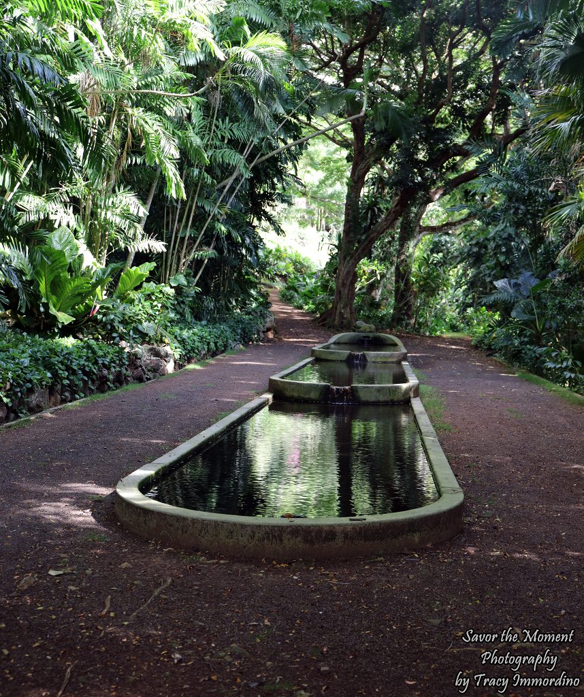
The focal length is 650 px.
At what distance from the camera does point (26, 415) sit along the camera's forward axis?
7.52m

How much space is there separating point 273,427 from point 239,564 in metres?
4.25

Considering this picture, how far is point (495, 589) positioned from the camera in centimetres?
360

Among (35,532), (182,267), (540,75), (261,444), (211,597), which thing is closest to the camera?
(211,597)

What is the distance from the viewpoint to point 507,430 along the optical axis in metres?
7.85

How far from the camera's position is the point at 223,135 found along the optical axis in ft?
46.9

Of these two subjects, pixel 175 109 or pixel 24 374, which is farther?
pixel 175 109

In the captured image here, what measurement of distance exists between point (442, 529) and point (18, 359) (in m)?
5.37

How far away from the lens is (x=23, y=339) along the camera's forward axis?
862 cm

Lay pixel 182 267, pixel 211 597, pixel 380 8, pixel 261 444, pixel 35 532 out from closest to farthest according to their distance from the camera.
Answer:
pixel 211 597
pixel 35 532
pixel 261 444
pixel 182 267
pixel 380 8

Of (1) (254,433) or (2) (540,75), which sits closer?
(1) (254,433)

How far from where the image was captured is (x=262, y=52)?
36.9ft

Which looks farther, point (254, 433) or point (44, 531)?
point (254, 433)

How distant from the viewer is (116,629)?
10.1 ft

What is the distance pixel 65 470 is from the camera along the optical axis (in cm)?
560

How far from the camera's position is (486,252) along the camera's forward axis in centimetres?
1920

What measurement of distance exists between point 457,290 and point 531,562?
22.2m

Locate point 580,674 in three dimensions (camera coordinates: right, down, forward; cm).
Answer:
(124, 140, 278)

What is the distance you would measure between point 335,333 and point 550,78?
12632mm

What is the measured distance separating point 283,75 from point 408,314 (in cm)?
1163

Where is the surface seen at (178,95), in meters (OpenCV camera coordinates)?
(-1.71, -3.81, 9.72)

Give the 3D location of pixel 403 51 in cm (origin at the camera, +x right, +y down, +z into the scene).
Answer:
(337, -893, 1941)

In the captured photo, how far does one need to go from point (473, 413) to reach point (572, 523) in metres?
4.24
